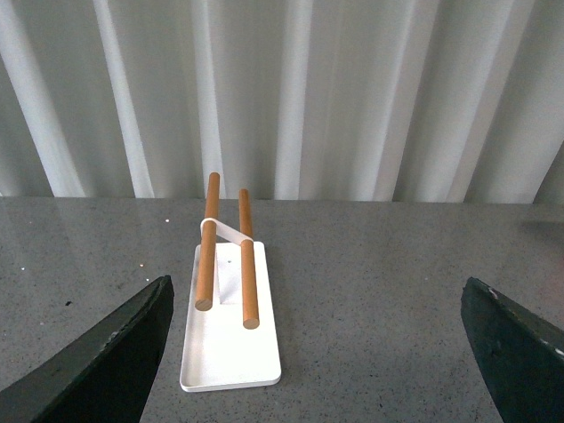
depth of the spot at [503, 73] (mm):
607
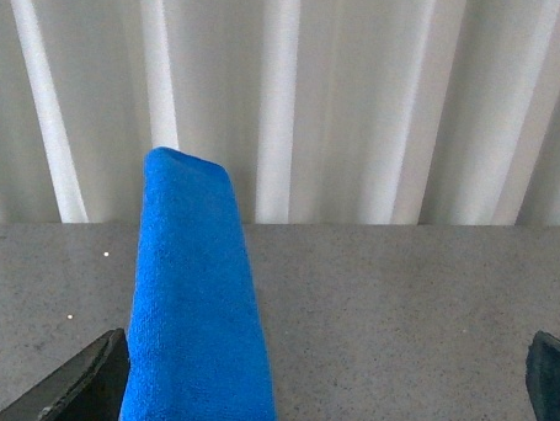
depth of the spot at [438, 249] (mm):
690
